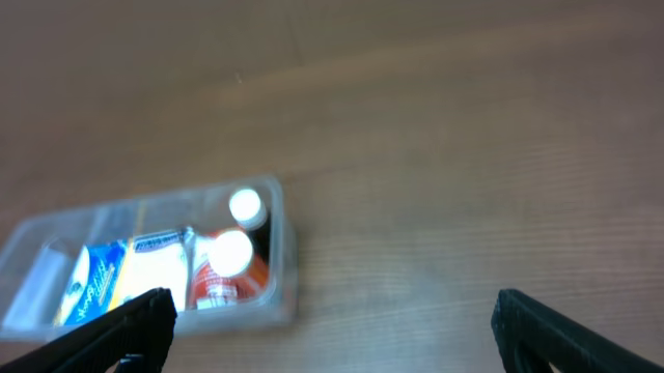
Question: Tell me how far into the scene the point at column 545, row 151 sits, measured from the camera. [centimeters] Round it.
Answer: 41 centimeters

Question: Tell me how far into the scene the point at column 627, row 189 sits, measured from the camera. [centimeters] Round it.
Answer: 36 centimeters

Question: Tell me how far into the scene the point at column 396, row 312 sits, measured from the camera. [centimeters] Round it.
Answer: 34 centimeters

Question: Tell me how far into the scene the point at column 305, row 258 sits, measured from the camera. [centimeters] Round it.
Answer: 40 centimeters

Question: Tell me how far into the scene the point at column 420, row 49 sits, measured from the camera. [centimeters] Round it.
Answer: 58 centimeters

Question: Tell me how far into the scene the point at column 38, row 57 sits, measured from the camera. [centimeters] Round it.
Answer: 61 centimeters

